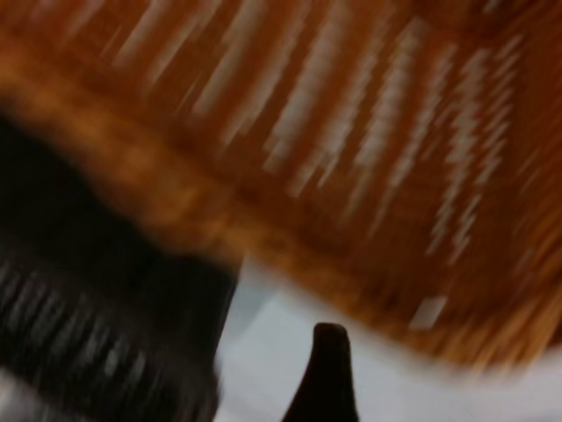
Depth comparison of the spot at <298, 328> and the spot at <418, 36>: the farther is the spot at <298, 328>.
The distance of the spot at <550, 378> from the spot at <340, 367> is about 0.228 meters.
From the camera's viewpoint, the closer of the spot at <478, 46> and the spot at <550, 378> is the spot at <478, 46>.
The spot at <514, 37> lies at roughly 0.167 meters from the camera.
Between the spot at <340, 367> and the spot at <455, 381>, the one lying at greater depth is the spot at <455, 381>.
